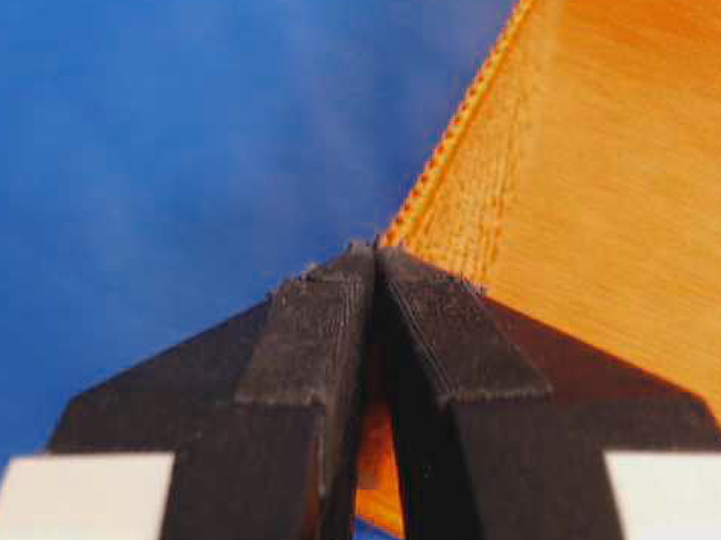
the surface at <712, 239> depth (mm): 215
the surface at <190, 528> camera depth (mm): 65
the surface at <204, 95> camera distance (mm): 228
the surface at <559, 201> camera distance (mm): 218
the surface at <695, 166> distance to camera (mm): 220
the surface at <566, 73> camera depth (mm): 227
